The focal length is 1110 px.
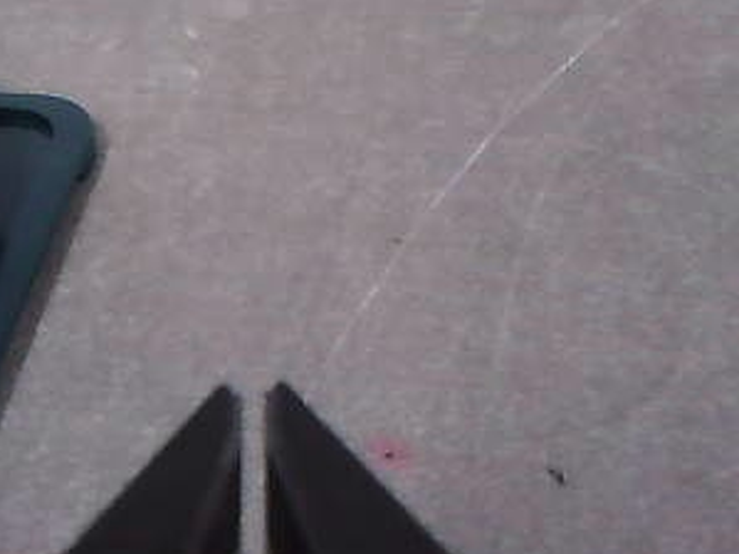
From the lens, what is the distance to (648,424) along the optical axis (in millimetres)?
279

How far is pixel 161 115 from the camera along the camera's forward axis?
36.7cm

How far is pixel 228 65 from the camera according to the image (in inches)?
15.45

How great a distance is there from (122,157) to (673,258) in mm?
167

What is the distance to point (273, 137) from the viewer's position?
0.360m

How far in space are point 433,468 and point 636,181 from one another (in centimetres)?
13.2

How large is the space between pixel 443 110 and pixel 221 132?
7.6 centimetres

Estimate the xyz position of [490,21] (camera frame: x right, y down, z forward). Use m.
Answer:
(0.046, -0.097, 0.425)

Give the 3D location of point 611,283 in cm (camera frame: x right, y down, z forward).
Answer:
(6.5, 0.1, 31.6)

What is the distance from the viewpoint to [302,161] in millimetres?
350

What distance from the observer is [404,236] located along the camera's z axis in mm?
326

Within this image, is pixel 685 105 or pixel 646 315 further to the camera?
pixel 685 105

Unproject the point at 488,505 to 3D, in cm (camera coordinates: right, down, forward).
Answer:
(2.5, 5.0, 25.8)

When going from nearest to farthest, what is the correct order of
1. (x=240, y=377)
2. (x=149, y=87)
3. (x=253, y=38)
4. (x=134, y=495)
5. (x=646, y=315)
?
1. (x=134, y=495)
2. (x=240, y=377)
3. (x=646, y=315)
4. (x=149, y=87)
5. (x=253, y=38)

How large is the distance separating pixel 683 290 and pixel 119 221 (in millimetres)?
158

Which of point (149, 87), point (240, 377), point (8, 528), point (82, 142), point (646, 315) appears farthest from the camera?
point (149, 87)

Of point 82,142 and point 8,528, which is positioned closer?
point 8,528

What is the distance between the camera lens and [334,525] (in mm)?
93

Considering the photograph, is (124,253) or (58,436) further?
(124,253)

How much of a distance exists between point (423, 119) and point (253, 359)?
0.402ft

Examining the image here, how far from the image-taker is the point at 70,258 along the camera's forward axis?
1.015ft

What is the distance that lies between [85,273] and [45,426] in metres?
0.055

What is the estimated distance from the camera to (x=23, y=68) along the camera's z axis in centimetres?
38.4
